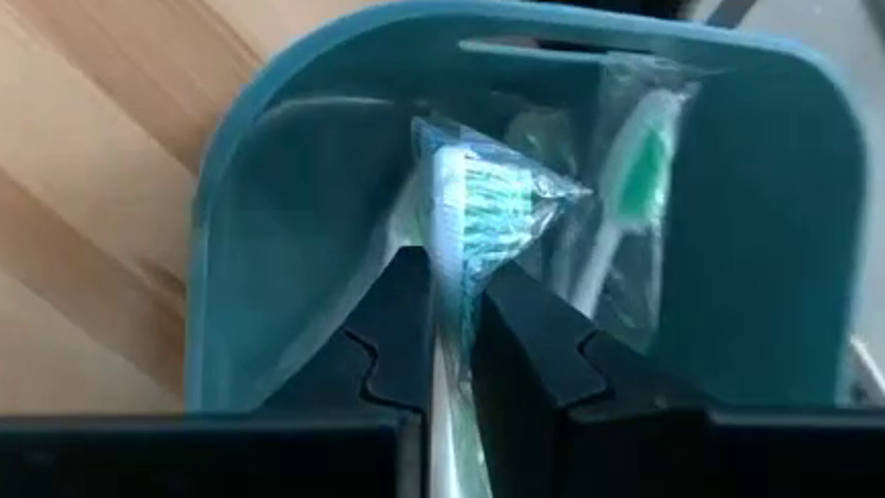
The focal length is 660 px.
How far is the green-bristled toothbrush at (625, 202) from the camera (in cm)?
15.2
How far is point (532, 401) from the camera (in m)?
0.065
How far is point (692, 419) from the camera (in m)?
0.038
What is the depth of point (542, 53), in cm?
13.9
